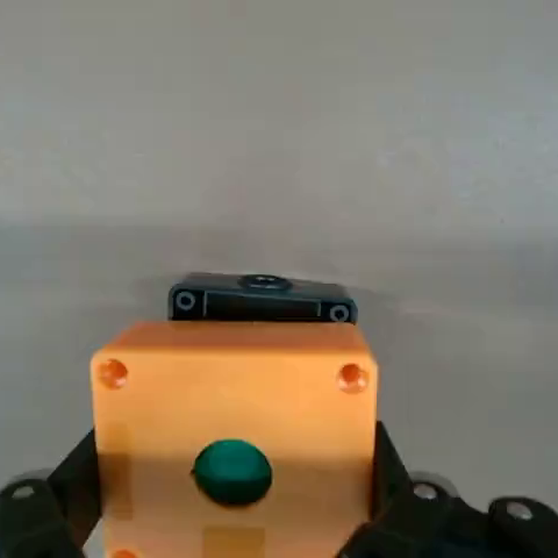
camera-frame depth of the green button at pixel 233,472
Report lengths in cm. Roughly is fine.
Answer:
13
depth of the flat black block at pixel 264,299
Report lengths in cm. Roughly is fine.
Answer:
16
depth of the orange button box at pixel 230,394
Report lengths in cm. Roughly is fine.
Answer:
12
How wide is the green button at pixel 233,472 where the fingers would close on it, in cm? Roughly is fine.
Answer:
2
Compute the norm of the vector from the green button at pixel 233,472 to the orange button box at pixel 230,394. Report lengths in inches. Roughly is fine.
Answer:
1
